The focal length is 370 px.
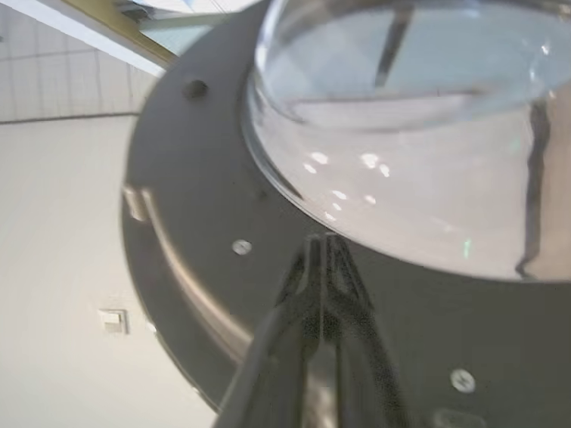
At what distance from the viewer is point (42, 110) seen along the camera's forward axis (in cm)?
136.3

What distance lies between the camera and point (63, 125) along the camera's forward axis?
135.6cm

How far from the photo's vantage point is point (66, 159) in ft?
4.502

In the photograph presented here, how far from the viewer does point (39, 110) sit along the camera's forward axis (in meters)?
1.366

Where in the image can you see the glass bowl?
(485, 153)

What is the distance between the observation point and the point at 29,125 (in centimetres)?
138.0

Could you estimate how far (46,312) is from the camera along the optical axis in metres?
1.552
